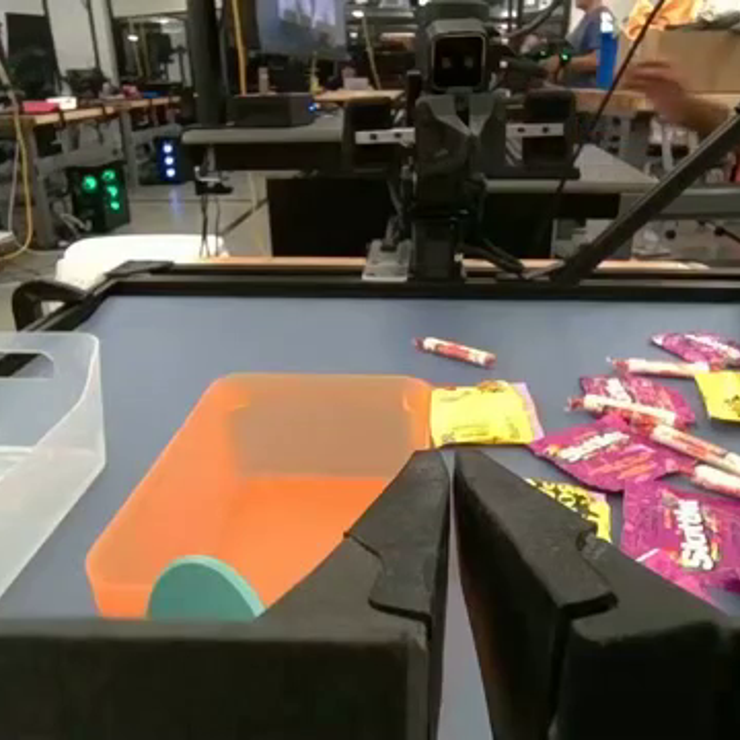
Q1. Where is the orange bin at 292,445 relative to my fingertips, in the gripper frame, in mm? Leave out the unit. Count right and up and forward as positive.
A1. [-68, -122, 270]

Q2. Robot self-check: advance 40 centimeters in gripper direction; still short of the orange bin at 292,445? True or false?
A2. False

